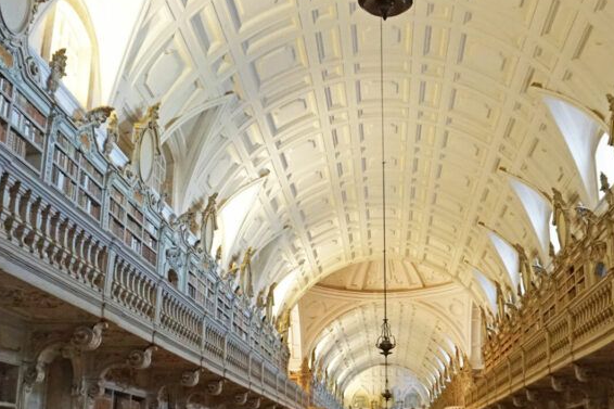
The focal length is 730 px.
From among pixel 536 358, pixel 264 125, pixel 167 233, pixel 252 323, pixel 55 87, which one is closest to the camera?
pixel 55 87

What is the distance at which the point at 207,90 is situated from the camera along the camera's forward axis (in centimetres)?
1535

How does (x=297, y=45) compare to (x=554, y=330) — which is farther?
(x=297, y=45)

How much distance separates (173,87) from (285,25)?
2732mm

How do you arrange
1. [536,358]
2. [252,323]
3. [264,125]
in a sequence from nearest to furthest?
[536,358]
[264,125]
[252,323]

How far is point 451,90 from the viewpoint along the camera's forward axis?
17845 mm

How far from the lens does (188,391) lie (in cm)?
1411

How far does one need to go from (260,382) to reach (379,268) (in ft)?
60.9

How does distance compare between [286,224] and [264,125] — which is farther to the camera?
[286,224]

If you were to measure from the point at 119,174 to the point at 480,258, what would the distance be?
60.0ft

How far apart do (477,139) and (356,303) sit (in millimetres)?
19539

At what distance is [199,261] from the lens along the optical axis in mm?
15160

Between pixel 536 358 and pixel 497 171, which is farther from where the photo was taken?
pixel 497 171

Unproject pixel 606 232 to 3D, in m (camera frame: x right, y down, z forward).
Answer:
(4.46, 0.41, 10.54)

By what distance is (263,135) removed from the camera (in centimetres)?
1851

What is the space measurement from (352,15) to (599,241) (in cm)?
726

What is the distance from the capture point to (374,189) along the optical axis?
24617mm

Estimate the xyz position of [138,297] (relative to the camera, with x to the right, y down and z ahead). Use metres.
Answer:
(-2.15, 1.21, 9.46)

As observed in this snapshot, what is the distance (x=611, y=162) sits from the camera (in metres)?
14.7

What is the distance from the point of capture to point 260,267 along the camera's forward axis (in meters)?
25.0

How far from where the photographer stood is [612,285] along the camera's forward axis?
9533mm

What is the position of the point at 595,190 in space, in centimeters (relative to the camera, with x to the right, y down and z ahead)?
(609, -30, 1505)

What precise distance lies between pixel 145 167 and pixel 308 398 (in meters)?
21.9
